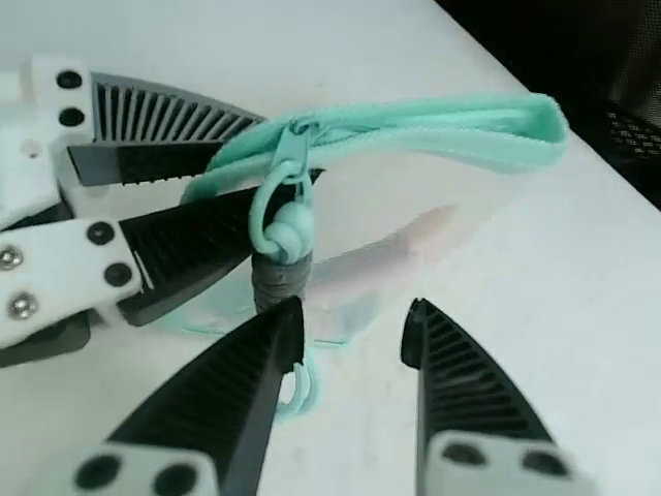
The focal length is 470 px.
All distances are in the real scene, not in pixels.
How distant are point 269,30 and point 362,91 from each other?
98 millimetres

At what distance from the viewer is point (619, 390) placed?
36.2 cm

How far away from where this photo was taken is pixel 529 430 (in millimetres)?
84

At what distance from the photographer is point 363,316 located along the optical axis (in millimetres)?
334

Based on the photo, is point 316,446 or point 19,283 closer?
point 19,283

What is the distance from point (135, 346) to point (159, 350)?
0.015 m

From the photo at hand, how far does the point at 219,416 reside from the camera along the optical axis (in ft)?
0.314

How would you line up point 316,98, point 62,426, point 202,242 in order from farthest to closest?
point 316,98
point 62,426
point 202,242

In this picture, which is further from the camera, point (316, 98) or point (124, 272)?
point (316, 98)

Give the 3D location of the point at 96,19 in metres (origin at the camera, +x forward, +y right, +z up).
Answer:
(0.379, -0.184, 0.179)

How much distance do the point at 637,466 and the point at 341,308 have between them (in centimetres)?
24.9

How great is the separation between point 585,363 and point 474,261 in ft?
0.371

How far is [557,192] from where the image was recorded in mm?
416

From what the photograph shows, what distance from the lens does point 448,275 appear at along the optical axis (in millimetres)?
363

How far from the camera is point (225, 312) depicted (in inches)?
12.53

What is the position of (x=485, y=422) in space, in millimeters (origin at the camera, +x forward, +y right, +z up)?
(86, 30, -33)

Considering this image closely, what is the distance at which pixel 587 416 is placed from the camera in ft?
1.142

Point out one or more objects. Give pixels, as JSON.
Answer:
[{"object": "dark stub", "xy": [276, 282]}, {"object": "pouch", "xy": [445, 118]}]
